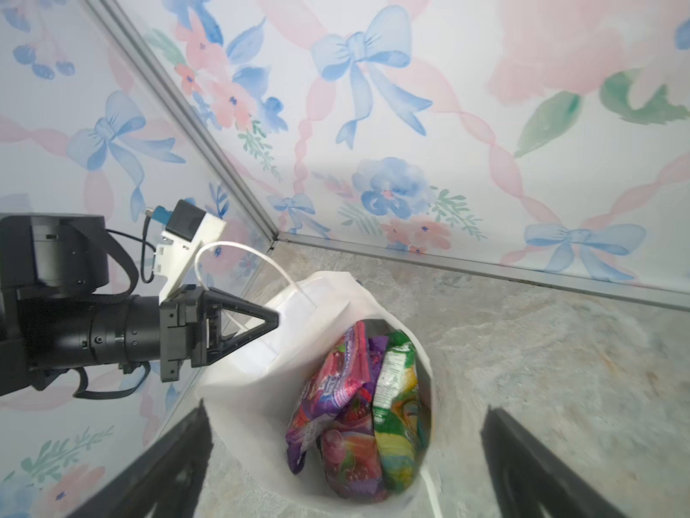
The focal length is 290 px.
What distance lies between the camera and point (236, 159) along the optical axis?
26.26 inches

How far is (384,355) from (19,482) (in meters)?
0.62

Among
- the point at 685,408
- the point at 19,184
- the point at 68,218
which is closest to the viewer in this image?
the point at 68,218

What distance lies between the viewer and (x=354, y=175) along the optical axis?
21.66 inches

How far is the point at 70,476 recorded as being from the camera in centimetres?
52.3

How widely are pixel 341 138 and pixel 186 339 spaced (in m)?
0.38

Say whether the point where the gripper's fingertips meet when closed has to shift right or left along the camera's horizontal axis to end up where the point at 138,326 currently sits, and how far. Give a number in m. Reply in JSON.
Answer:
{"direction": "left", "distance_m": 0.180}

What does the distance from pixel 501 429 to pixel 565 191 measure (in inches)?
16.72

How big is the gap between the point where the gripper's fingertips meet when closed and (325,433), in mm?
298

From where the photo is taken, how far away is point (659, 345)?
0.39 meters

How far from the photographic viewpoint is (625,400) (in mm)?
375

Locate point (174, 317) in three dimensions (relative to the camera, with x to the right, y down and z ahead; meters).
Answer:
(-0.144, 0.046, 0.247)

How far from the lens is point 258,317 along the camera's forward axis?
31.0 cm

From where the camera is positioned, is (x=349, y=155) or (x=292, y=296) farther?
(x=349, y=155)

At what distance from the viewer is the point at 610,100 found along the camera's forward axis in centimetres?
30.7

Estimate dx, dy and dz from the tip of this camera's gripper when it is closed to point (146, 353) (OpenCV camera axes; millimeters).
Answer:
(-176, 28, 166)

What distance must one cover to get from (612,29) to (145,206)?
0.72 meters

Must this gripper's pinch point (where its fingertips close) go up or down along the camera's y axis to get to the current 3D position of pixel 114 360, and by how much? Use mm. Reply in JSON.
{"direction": "down", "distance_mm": 33}

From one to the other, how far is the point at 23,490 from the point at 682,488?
91.6 cm

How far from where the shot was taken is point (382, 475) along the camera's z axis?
0.951 ft

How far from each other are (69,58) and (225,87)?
0.737 ft

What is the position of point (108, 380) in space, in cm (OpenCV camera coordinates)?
(-45.0, 21.6, 55.4)

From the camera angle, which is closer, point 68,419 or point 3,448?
point 3,448

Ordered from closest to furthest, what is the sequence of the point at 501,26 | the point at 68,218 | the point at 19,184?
the point at 68,218 → the point at 501,26 → the point at 19,184

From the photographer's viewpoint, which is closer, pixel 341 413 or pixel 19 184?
pixel 341 413

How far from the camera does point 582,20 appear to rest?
0.27 meters

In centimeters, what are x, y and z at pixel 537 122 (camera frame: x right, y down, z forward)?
(23.5, -15.6, 35.2)
